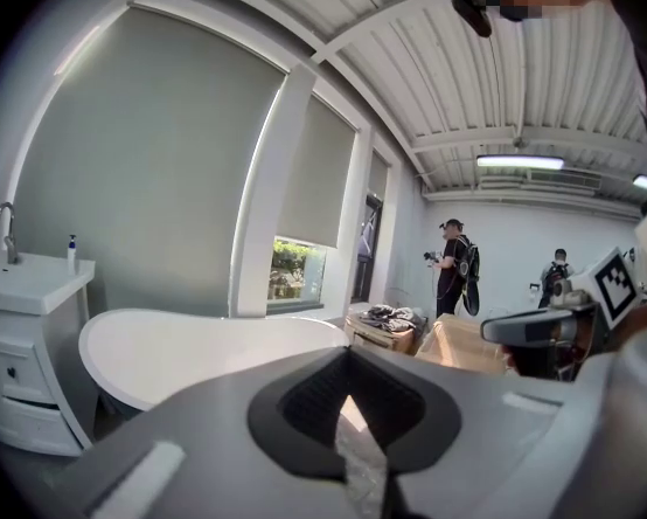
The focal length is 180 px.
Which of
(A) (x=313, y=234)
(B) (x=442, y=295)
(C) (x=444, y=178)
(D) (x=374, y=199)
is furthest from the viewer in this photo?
(C) (x=444, y=178)

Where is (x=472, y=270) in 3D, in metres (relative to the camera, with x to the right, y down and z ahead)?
(1.767, 0.127, 1.670)

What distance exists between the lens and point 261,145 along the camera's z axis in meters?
1.113

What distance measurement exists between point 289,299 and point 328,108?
200.5 centimetres

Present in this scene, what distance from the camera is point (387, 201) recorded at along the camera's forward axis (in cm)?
237.6

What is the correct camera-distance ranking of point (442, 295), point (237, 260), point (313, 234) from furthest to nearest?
point (442, 295)
point (313, 234)
point (237, 260)

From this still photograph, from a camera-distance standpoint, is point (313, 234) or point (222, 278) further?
point (313, 234)

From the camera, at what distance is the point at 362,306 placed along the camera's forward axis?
2215 mm

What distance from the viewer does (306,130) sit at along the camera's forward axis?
4.529 ft

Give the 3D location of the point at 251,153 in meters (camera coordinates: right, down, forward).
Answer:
(-0.528, -0.756, 1.132)

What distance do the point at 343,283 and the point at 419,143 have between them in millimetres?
2160

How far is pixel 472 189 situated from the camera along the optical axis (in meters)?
2.291

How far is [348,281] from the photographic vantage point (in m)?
1.726

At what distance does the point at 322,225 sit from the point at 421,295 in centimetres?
253.3

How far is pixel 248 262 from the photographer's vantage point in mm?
1070

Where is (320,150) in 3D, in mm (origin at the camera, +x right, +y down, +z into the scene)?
(-45, -1034, 1521)

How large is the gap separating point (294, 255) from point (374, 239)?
1.268 metres

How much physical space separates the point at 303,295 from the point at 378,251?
124.4cm

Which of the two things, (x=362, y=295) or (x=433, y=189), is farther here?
(x=433, y=189)

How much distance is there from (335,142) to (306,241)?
1091 mm

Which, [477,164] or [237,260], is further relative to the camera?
[477,164]

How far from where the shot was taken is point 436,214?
3100 millimetres

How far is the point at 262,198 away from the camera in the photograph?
108.7 centimetres
